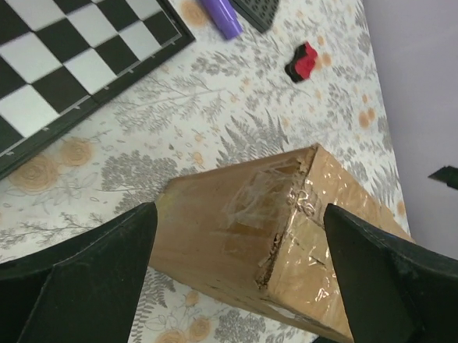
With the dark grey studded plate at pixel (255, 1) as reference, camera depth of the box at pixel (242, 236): closer.
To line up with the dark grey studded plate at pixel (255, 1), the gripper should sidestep right.
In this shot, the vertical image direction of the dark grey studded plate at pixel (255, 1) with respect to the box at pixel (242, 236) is up.
